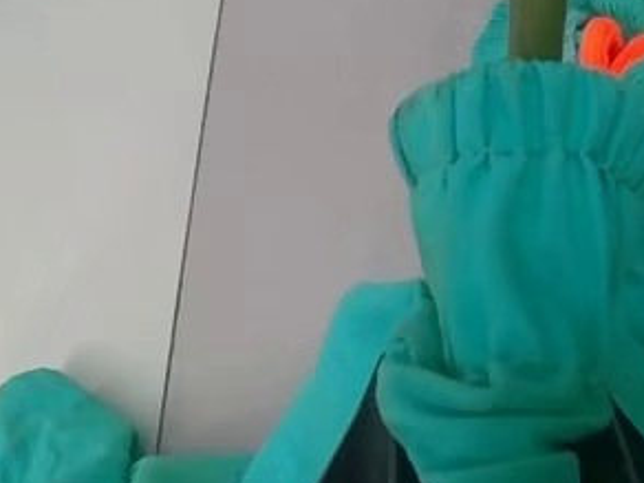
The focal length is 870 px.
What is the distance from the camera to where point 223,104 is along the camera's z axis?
1.151 ft

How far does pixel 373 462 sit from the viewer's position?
64 mm

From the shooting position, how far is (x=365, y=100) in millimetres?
326

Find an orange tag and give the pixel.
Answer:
(618, 47)

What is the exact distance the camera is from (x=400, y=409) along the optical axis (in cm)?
6.4

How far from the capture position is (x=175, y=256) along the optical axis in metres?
0.33

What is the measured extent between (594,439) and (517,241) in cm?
1.6

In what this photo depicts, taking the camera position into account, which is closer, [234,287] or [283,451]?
[283,451]

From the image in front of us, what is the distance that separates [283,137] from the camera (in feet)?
1.09

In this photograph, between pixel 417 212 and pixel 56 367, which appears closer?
pixel 417 212

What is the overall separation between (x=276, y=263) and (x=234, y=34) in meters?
0.11

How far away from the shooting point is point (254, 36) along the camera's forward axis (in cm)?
35.9

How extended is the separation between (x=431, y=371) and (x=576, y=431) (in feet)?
0.04

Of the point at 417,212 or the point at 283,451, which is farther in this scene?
the point at 283,451

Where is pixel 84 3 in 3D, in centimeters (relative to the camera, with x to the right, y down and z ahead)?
(-10.5, -10.6, 40.4)

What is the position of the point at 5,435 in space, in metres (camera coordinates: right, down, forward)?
(-0.101, 0.063, 0.282)

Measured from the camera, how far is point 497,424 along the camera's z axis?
0.06 metres
